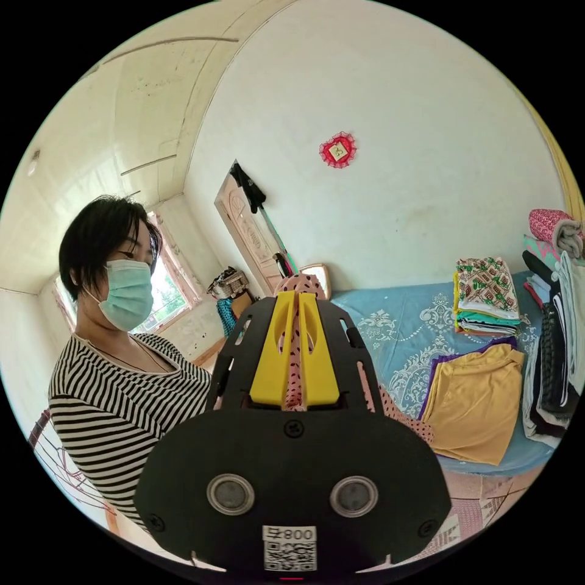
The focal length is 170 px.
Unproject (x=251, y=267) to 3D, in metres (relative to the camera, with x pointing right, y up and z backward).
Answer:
(-0.774, 0.561, -3.058)

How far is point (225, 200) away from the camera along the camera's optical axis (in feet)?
8.36

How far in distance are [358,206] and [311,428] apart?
1.49 metres

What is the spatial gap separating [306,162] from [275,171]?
0.43 meters

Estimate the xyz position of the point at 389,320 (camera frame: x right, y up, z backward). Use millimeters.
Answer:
(652, -149, -1050)

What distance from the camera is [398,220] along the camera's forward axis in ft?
3.44

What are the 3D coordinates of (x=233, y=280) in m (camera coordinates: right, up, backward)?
(-1.154, 0.350, -3.135)

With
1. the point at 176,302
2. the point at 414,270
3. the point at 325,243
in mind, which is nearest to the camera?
the point at 414,270

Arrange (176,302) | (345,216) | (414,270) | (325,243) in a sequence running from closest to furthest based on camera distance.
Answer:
(414,270) < (345,216) < (325,243) < (176,302)

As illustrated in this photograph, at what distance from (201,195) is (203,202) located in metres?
0.15

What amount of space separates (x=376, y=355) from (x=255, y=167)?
7.253 ft

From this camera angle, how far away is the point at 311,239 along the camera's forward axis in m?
1.73

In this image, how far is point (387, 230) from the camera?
1.15m

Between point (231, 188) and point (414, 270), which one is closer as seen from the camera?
point (414, 270)

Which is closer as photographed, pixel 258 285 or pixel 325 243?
pixel 325 243

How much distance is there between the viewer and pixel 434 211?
0.82 metres

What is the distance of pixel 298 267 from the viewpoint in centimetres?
210.6

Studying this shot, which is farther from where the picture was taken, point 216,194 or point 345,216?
point 216,194

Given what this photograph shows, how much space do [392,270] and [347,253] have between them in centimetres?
44.7

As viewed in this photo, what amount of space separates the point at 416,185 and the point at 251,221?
6.890ft

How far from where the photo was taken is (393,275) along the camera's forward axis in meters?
1.31

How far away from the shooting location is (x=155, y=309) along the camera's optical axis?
304.0 centimetres

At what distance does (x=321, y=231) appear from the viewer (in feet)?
5.22
